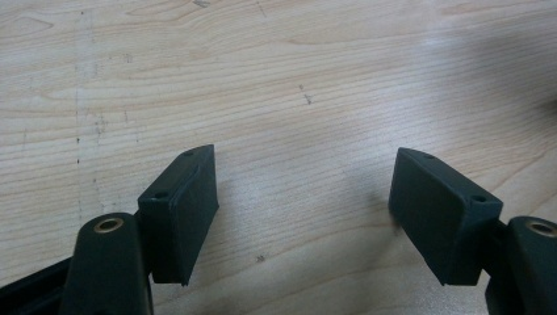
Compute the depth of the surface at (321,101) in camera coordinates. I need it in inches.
around 5.0 in
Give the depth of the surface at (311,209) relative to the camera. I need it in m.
around 0.105 m
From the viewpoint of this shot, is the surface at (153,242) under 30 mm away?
no
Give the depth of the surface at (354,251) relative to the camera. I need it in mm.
around 98 mm
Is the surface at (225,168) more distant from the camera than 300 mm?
no
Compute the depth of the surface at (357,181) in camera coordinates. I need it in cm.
around 11.0 cm
